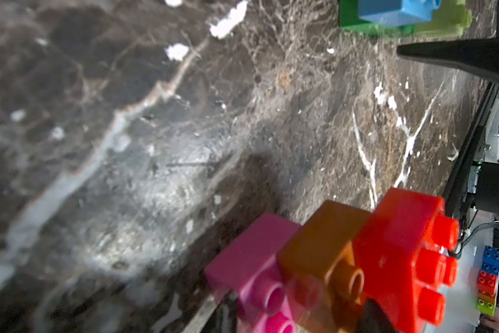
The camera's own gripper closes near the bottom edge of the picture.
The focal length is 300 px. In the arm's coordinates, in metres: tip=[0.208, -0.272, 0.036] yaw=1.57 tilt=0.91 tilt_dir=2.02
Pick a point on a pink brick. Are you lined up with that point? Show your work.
Pink brick: pixel (243, 270)
Where the gripper would land, going straight down: (291, 312)
Offset right in the picture ≈ -0.009 m
Offset up in the picture ≈ 0.013 m
Picture right, in the arm's axes = (cos(yaw), sin(yaw)) = (cos(1.57), sin(1.57)) = (0.001, 1.000)
Picture up, in the arm's axes = (-sin(yaw), cos(yaw)) = (-1.000, 0.001)
Move = offset right × picture right + offset up × picture up = -0.009 × (0.001, 1.000) + 0.013 × (-1.000, 0.001) = (-0.013, -0.009) m
New position = tip + move = (0.208, -0.272) + (-0.013, -0.009) = (0.195, -0.281) m
Length of the move = √((-0.013)² + (-0.009)²) = 0.016 m
Lined up (within 0.02 m)? 0.016 < 0.02, so yes
